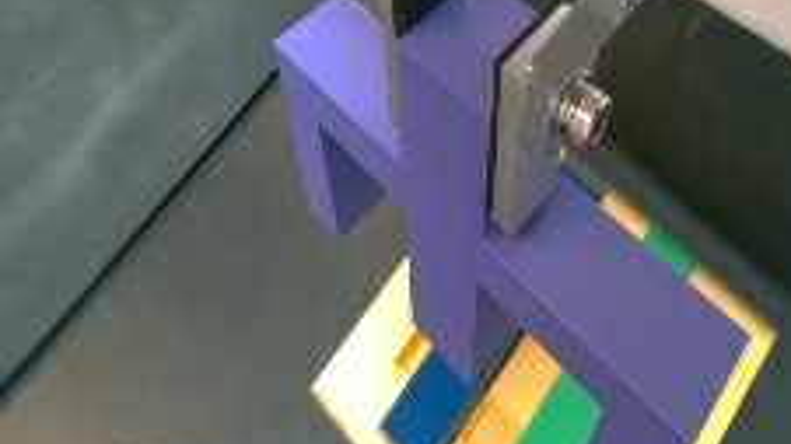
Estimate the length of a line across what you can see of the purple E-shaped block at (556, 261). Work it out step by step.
Physical size: about 15.5 cm
Edges: (327, 5), (702, 425)
Apparent size = sqrt((702 - 327)^2 + (425 - 5)^2) = 563 px
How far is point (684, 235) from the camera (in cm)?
45.9
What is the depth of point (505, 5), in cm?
14.0
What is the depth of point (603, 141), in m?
0.50
